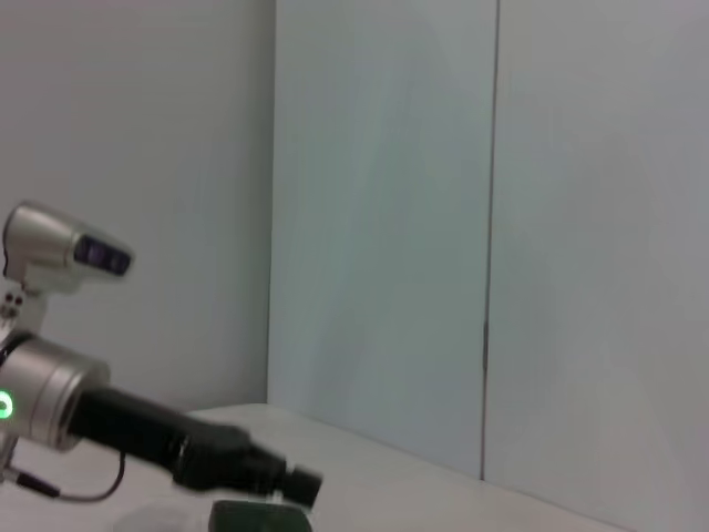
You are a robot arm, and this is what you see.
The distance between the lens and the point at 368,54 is 80.3 centimetres.
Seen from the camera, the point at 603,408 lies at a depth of 56.5 centimetres.
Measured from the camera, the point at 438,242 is 71.3 centimetres away.
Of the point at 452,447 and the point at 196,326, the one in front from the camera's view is the point at 452,447.
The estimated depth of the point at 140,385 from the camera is 87.5 centimetres.
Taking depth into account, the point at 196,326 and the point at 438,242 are 38.5 centimetres apart.
